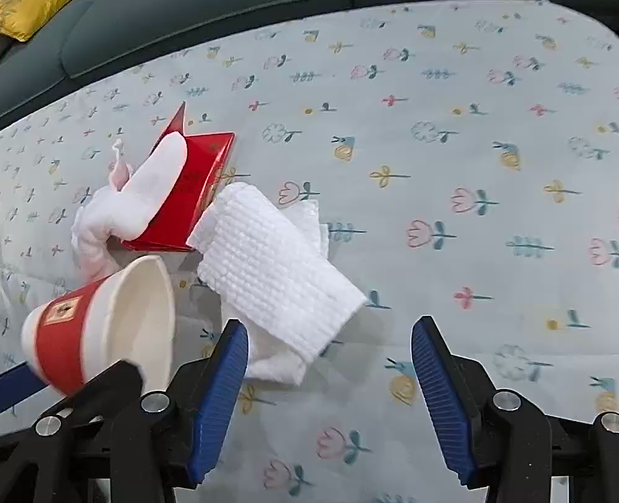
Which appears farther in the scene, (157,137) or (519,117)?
(157,137)

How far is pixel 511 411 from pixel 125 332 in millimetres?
157

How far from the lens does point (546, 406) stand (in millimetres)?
133

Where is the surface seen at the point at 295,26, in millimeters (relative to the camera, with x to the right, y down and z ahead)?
(-15, -201, 301)

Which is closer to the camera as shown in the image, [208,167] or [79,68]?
[208,167]

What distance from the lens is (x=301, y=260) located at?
6.74 inches

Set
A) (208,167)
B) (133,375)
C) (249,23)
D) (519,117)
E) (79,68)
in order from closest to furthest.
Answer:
(133,375) < (519,117) < (208,167) < (249,23) < (79,68)

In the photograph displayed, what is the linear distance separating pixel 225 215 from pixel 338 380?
95 millimetres

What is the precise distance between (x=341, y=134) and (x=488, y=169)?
91 mm

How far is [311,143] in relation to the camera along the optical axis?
0.231 m

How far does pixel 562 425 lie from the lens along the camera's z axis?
0.071m

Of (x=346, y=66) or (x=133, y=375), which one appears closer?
(x=133, y=375)

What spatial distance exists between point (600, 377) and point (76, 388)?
0.790 ft

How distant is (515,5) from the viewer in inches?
9.80

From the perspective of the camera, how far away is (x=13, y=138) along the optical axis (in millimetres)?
389

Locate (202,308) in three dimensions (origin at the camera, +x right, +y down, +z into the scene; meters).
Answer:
(-0.058, 0.031, 0.201)

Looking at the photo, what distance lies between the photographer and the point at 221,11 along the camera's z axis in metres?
0.610

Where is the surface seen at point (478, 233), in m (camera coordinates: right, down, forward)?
(0.084, -0.008, 0.176)

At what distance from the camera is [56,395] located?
20.1 cm

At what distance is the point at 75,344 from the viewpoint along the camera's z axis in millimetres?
145

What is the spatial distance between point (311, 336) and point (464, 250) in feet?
0.278

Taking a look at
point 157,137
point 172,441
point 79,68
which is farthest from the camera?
point 79,68

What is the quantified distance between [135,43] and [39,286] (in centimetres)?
64.3
